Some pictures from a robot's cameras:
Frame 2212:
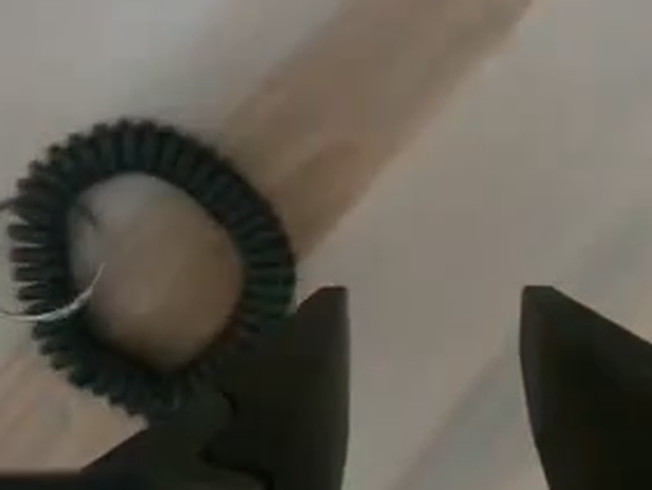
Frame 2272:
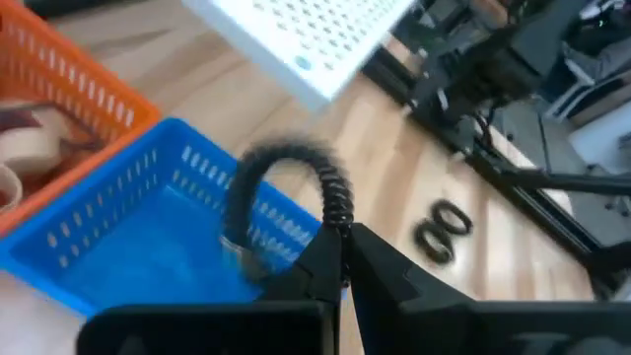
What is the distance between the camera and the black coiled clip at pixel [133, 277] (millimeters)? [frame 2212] 145 mm
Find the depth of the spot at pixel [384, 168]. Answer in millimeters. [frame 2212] 148 mm
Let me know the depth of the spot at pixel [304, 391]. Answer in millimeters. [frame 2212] 74 mm
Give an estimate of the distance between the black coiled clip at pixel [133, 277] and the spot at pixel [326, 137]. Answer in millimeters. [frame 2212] 45 mm
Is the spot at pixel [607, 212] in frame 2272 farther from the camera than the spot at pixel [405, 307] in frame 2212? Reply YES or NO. YES
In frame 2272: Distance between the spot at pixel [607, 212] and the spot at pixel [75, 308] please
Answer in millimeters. 4509 mm
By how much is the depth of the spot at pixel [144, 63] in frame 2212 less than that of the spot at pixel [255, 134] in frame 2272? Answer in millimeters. 169 mm
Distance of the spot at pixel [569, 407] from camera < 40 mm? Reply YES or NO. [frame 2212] NO
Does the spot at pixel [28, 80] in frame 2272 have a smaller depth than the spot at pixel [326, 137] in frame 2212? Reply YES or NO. NO
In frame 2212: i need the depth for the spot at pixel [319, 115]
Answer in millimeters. 144 mm
